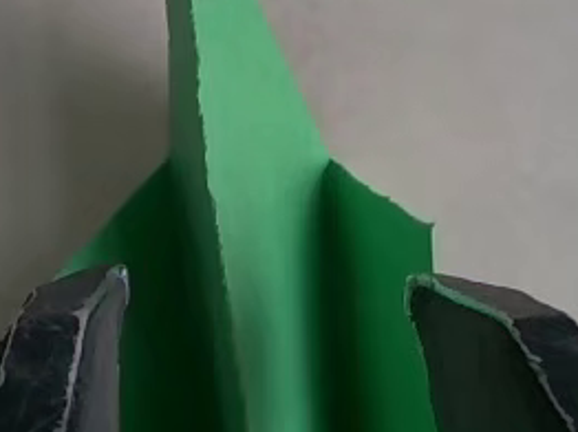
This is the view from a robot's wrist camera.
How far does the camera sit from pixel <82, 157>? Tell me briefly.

Looks like 147 mm.

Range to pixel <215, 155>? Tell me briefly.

Looks like 108 mm.

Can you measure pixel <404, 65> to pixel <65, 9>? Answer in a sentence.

The distance is about 62 mm.

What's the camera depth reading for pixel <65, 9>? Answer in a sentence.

It's roughly 155 mm from the lens.

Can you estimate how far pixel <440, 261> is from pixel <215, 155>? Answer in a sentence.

It comes to 49 mm.

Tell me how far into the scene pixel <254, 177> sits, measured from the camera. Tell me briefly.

Depth: 116 mm.

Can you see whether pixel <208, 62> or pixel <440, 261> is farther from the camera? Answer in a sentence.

It's pixel <440, 261>.

